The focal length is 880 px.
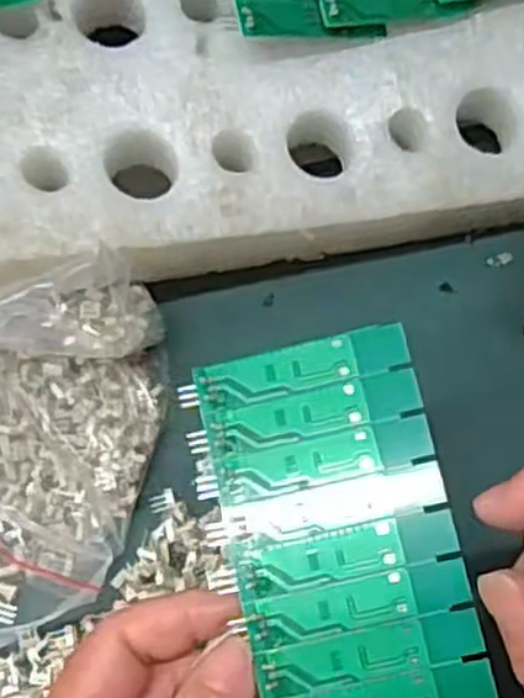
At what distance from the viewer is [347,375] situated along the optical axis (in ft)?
0.84

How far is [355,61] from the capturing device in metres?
0.36

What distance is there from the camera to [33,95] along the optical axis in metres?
0.34

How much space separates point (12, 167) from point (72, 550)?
0.14 metres

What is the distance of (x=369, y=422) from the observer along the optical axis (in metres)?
0.25

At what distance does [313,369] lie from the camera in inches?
10.13

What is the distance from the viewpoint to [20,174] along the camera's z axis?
1.081 feet

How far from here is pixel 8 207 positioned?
0.32 m

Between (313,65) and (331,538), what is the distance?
0.20 m

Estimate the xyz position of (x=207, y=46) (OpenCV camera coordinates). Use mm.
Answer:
(-20, -114, 354)

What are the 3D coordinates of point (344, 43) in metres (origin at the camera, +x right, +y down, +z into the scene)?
(0.033, -0.116, 0.357)

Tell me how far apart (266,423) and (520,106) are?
7.46 inches

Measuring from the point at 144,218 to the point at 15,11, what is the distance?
0.09 meters

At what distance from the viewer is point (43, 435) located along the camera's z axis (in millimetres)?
346

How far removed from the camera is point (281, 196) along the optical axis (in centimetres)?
34.1

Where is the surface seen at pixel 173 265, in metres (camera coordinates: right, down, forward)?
(-0.034, -0.031, 0.353)

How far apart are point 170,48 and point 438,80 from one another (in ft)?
0.34

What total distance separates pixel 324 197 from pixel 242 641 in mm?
177
